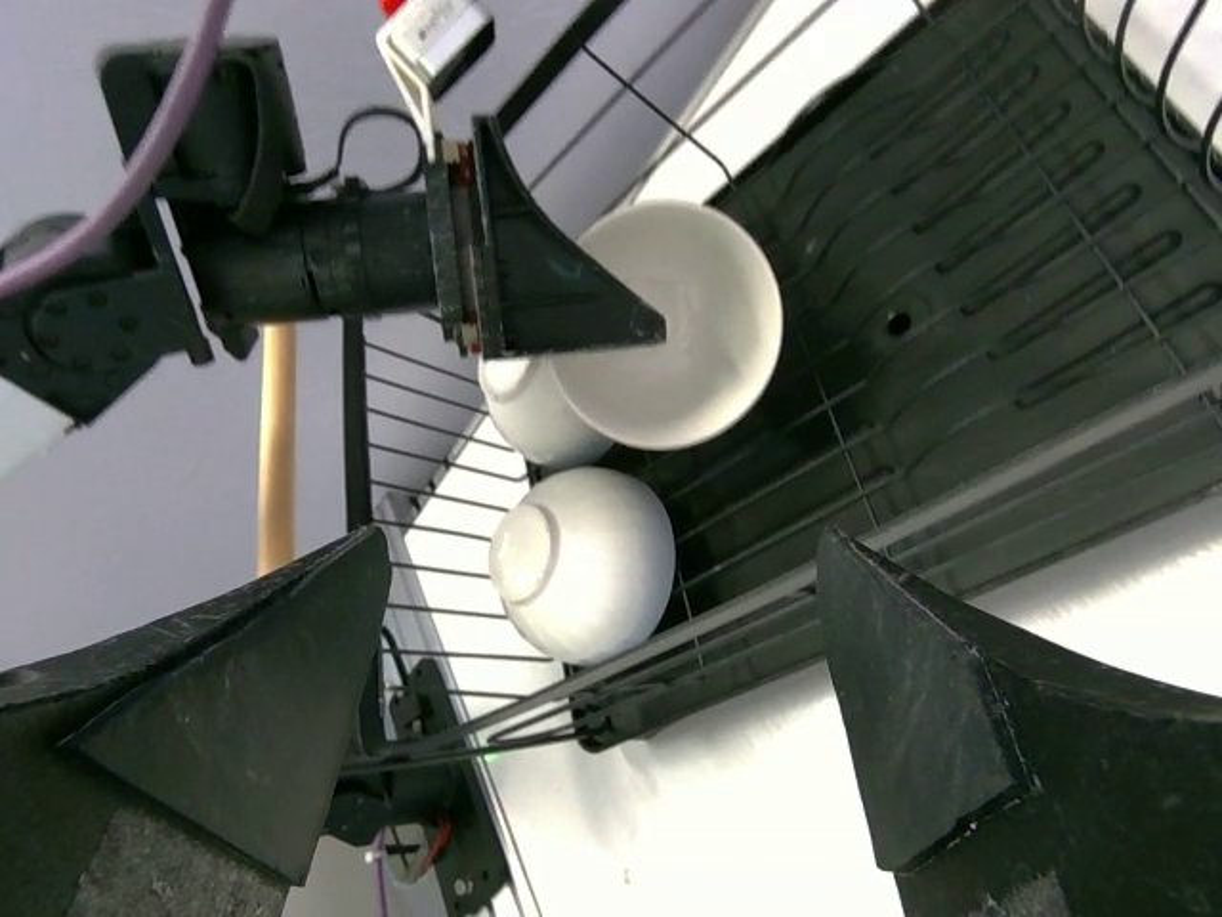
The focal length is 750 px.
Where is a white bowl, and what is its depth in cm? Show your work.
Pixel: (583, 553)
Endpoints: (504, 602), (668, 525)
Apparent span = sqrt((668 - 504)**2 + (602 - 525)**2) = 181 px
Physical span ~ 10.0 cm
Distance = focal length * physical span / apparent span = 750 * 10.0 / 181 = 41.4 cm
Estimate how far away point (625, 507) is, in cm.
41.7
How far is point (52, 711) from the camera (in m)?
0.064
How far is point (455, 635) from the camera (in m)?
0.643
